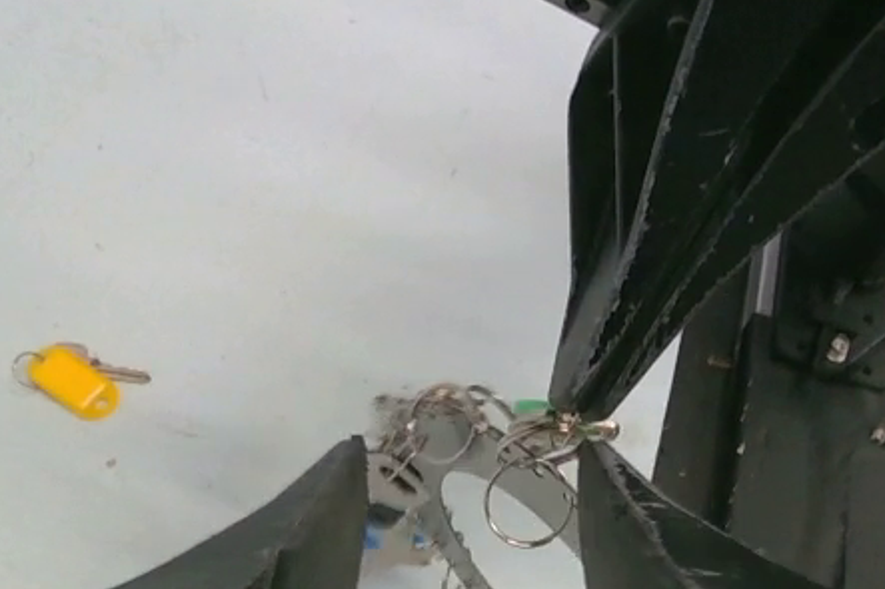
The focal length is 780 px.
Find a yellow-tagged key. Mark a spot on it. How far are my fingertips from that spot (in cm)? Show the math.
Where the fingertips would meet: at (468, 456), depth ~ 14.9 cm
Yellow-tagged key: at (60, 372), depth ~ 37.5 cm
Ahead = object depth - fingertip depth = 37.5 - 14.9 = 22.6 cm
Right of the fingertips ~ -20.0 cm
Down from the fingertips ~ -1.3 cm
Straight-line distance = sqrt(ahead**2 + right**2 + down**2) = sqrt(22.6**2 + (-20.0)**2 + (-1.3)**2) = 30.2 cm
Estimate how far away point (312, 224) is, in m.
0.46
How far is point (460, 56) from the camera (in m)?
0.57
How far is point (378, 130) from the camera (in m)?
0.51
